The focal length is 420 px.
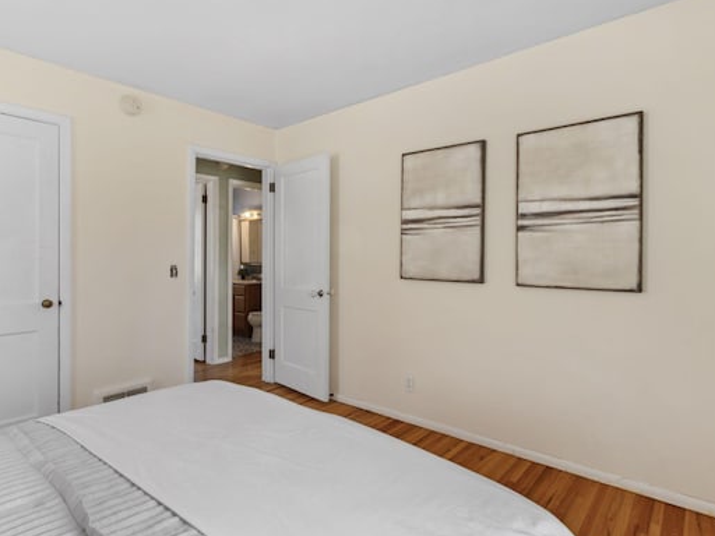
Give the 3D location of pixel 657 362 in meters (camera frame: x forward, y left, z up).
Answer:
(2.10, -1.49, -0.47)

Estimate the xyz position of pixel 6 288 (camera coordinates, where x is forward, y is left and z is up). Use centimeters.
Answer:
(251, 211, -12)

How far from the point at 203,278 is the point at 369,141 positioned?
8.42ft

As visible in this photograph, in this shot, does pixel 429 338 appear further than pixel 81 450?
Yes

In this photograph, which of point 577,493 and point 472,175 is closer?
point 577,493

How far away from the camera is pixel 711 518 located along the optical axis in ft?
6.37

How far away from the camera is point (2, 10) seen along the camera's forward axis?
2.11 metres

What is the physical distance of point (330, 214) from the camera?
350 cm

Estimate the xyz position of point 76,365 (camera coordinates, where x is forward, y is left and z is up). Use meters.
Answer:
(2.79, 1.88, -0.65)

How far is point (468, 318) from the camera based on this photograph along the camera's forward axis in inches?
109

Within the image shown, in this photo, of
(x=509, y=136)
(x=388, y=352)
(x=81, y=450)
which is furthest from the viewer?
(x=388, y=352)

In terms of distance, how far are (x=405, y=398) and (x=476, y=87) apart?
87.0 inches

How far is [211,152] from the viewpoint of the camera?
11.5ft

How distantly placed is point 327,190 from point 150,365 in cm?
192

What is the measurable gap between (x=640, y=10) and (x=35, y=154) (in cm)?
351

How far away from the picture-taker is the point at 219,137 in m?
3.57

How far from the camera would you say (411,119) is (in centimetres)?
302

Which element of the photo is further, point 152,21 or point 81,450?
point 152,21

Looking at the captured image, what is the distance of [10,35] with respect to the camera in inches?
92.3

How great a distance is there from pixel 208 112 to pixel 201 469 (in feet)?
10.1

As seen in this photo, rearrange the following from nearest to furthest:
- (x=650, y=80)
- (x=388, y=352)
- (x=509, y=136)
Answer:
(x=650, y=80), (x=509, y=136), (x=388, y=352)

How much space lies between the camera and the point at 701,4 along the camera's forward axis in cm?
197

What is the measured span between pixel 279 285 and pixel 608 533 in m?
2.90
